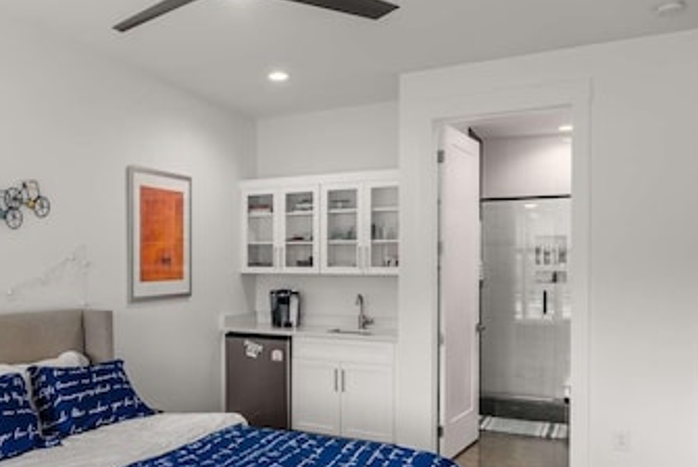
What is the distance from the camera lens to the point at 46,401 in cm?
294

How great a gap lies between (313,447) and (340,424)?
2169mm

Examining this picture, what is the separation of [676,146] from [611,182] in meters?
0.36

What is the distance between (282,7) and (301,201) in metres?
2.19

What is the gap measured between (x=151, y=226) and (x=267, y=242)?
136 centimetres

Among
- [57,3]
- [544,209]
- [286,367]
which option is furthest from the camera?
[544,209]

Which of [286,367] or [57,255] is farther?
[286,367]

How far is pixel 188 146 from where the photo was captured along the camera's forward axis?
4.98 m

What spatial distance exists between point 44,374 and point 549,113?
3460mm

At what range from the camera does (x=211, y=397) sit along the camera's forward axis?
510cm

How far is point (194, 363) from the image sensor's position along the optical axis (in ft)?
16.1

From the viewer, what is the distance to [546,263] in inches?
254

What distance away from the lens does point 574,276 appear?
444 cm

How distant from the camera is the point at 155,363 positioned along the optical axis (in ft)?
14.7

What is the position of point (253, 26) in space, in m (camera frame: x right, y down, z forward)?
(-0.55, -1.14, 3.80)

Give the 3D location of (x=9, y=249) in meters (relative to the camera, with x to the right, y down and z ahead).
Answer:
(-1.80, 0.07, 3.33)

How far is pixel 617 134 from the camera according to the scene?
438cm

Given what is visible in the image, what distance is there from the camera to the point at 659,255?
168 inches

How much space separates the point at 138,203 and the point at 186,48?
1.03 meters

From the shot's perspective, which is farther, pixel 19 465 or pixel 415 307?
pixel 415 307

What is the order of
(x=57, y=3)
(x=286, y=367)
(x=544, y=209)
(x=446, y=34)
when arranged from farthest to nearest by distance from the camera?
(x=544, y=209) > (x=286, y=367) > (x=446, y=34) > (x=57, y=3)

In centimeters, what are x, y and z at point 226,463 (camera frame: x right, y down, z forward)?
(-48, 91, 256)

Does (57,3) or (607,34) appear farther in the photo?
(607,34)
